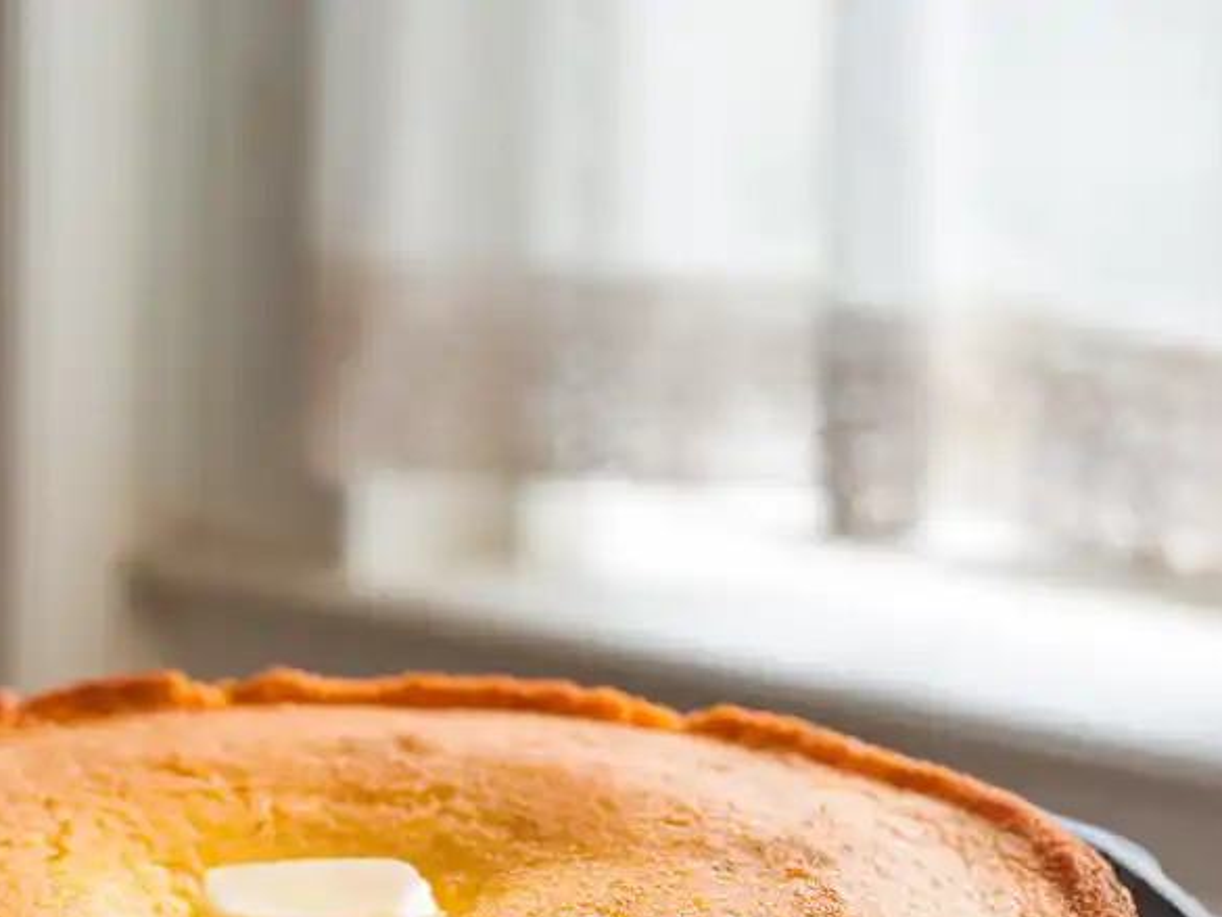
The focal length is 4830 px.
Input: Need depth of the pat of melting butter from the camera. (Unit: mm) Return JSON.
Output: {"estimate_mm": 750}
